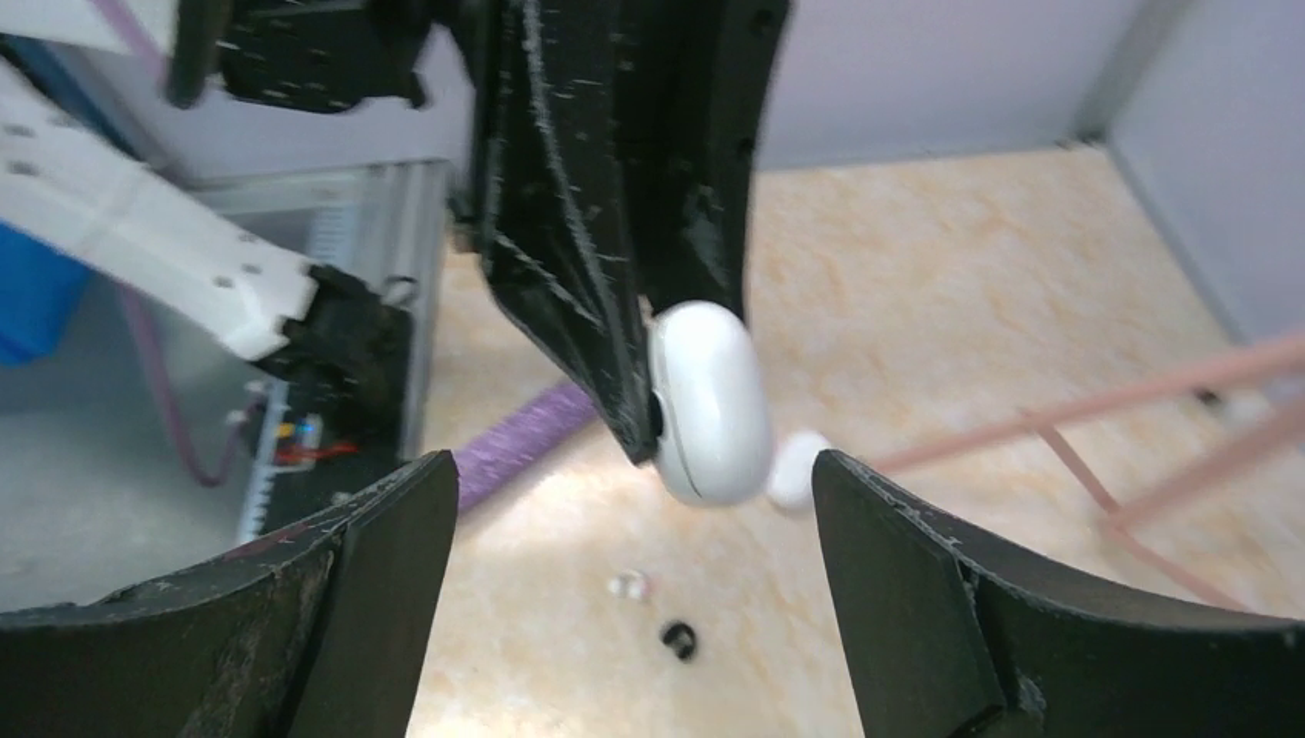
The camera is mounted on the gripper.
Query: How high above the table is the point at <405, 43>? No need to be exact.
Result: ~36 cm.
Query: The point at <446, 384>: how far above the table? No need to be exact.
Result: ~0 cm.
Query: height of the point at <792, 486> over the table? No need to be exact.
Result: ~2 cm.
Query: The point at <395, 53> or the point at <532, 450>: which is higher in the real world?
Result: The point at <395, 53>.
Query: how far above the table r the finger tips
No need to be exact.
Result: ~36 cm.
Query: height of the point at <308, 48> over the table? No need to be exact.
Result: ~36 cm.
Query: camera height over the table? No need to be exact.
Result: ~50 cm.
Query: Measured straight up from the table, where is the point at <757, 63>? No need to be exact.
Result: ~39 cm.
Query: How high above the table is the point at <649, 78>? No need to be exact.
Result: ~38 cm.
